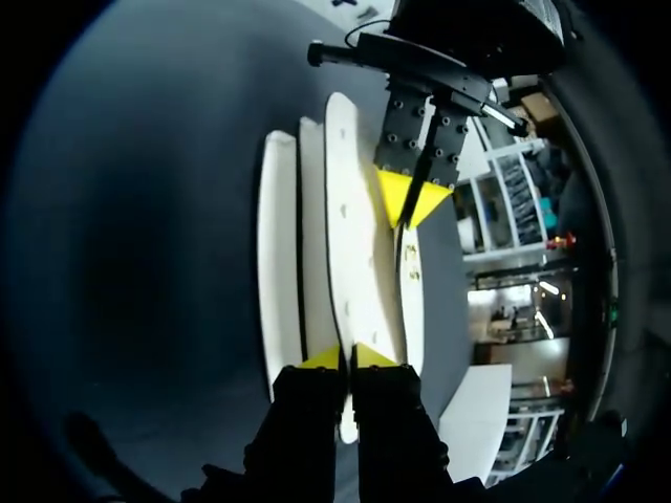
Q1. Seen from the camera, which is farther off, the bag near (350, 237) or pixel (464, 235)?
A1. pixel (464, 235)

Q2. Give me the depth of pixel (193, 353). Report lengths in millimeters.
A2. 93 millimeters

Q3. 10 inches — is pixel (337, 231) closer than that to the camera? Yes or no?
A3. yes

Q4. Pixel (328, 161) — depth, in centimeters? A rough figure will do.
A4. 11 centimeters

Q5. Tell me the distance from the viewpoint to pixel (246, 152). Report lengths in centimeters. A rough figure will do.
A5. 14 centimeters

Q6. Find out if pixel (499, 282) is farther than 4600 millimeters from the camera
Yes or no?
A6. no

